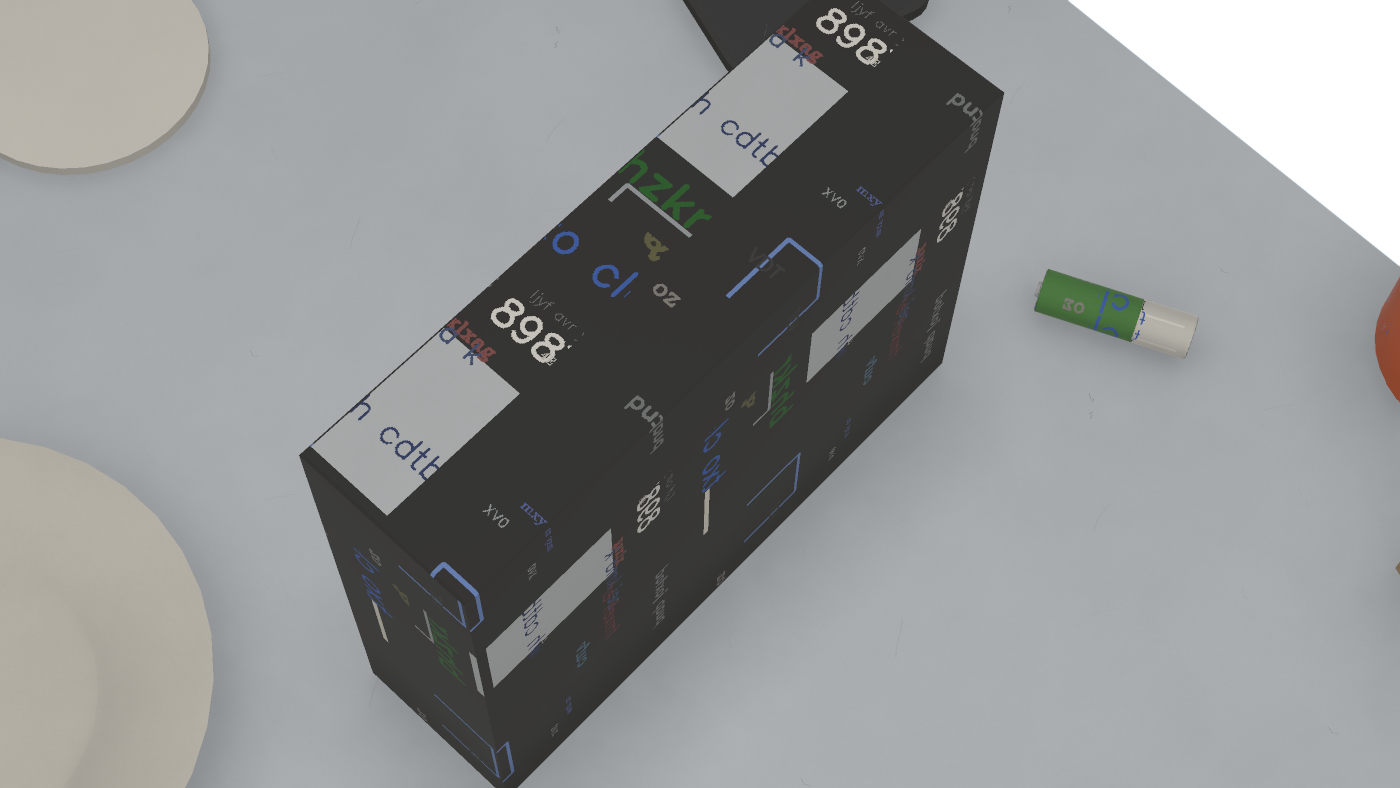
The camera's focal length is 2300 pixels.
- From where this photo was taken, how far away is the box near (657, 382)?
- Around 55.6 cm.
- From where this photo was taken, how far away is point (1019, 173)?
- Around 76.5 cm.
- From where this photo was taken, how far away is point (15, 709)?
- Around 67.4 cm.
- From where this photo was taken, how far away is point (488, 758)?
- Around 64.3 cm.
